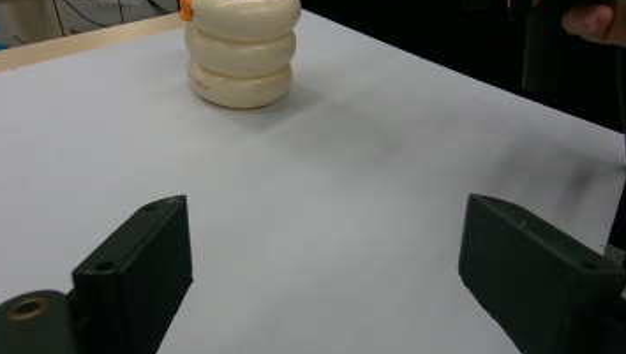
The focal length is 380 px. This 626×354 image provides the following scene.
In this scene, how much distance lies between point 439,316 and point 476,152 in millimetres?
179

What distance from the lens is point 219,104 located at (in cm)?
37.2

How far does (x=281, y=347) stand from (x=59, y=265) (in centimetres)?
14.3

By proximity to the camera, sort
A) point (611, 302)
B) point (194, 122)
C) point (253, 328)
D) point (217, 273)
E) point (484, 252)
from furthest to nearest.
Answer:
point (194, 122)
point (217, 273)
point (253, 328)
point (484, 252)
point (611, 302)

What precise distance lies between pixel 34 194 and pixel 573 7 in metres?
0.38

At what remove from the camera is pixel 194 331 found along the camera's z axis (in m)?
0.20

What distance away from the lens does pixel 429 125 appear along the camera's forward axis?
376 millimetres

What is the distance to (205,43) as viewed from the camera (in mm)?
321

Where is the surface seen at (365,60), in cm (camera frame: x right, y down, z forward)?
(6.4, -14.1, 47.4)

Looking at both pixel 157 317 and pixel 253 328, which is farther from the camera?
pixel 253 328

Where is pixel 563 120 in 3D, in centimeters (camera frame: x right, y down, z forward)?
(25.6, -5.8, 40.3)

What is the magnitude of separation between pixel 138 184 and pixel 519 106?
38.5 centimetres

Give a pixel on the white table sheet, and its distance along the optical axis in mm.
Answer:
[346,243], 256 mm

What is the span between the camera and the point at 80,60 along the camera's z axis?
16.48 inches

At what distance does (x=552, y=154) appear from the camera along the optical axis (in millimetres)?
357

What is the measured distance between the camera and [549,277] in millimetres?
77

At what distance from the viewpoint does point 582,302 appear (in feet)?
0.23

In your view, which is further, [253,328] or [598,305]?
[253,328]
